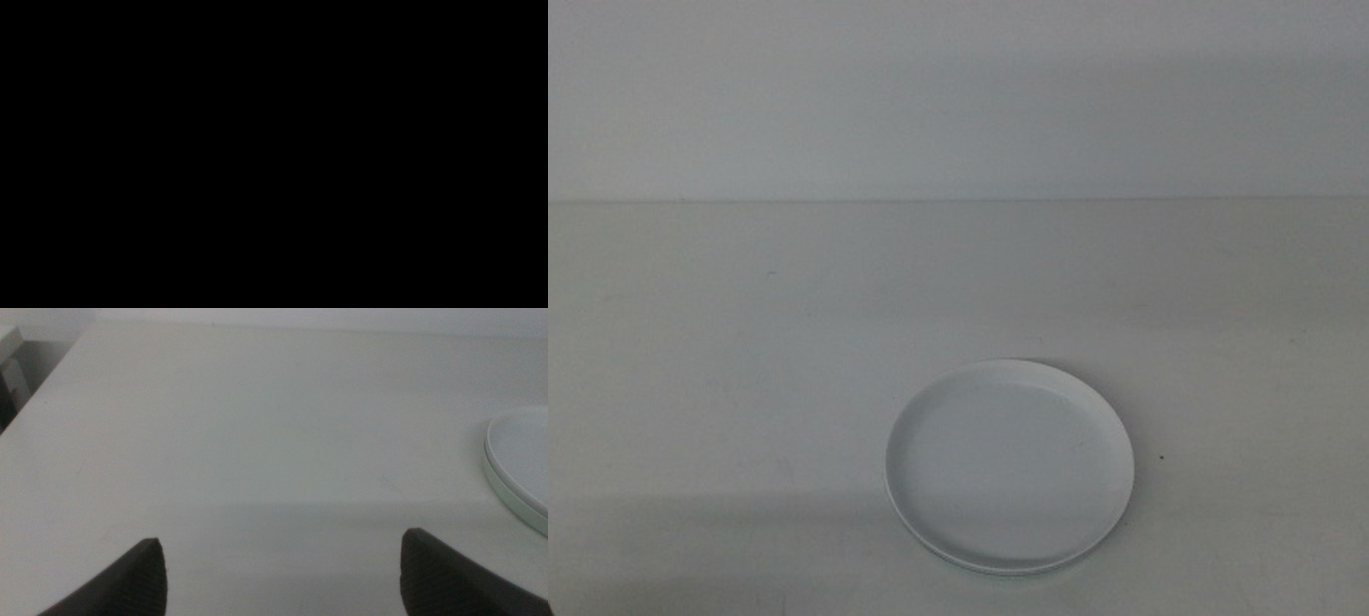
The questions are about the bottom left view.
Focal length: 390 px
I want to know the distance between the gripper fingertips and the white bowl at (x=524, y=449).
0.351 m away.
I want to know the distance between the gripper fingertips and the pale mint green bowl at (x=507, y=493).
0.259 m away.
